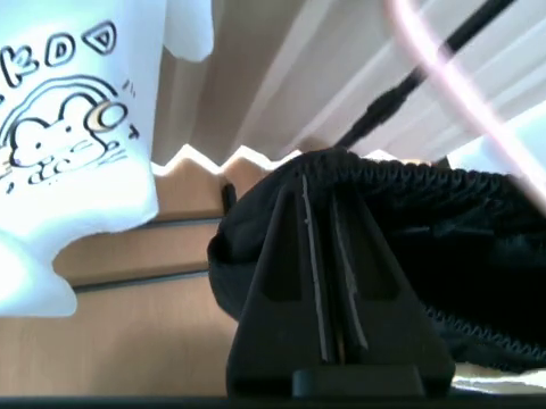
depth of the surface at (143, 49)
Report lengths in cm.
41.5 cm
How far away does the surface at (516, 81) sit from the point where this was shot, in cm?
99.4 cm
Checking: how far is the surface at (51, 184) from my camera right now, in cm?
49.5 cm
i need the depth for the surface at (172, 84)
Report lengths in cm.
79.4 cm
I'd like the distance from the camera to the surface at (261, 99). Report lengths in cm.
88.2 cm
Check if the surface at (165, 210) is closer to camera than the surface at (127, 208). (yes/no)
no
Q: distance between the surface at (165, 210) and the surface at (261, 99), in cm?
47.4 cm
